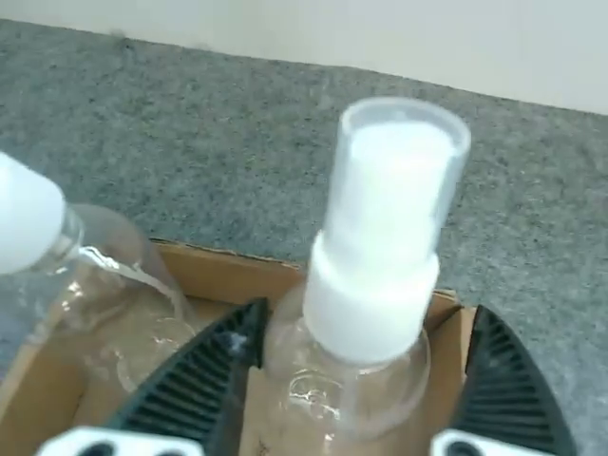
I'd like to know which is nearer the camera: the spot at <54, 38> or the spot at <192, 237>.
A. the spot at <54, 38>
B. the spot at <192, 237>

B.

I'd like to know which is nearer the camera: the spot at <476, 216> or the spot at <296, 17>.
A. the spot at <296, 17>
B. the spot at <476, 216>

B.

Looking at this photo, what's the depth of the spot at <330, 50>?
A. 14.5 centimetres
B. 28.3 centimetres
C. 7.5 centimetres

B.

